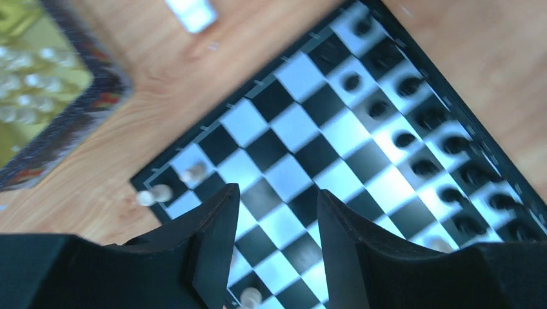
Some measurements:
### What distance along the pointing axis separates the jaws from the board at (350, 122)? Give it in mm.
approx. 98 millimetres

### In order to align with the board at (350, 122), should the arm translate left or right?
right

